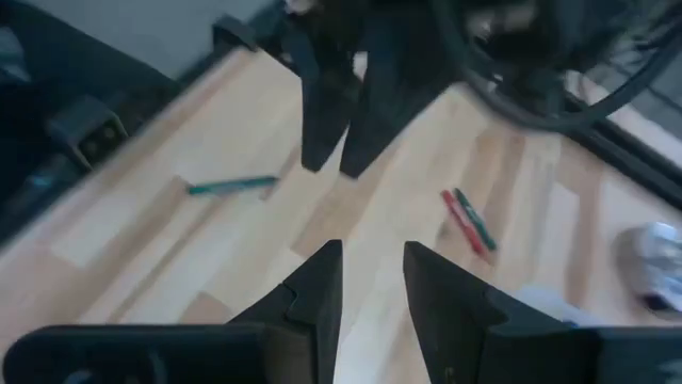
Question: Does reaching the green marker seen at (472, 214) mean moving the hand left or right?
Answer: right

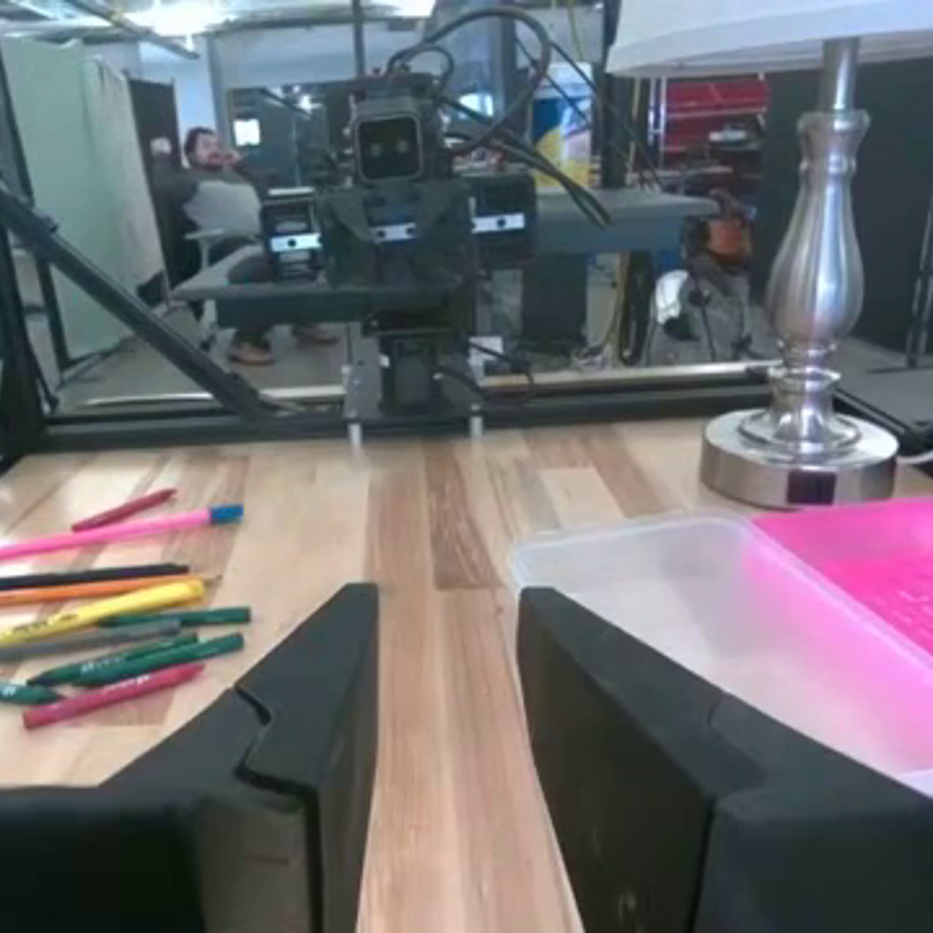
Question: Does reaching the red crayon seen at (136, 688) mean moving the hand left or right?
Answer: left

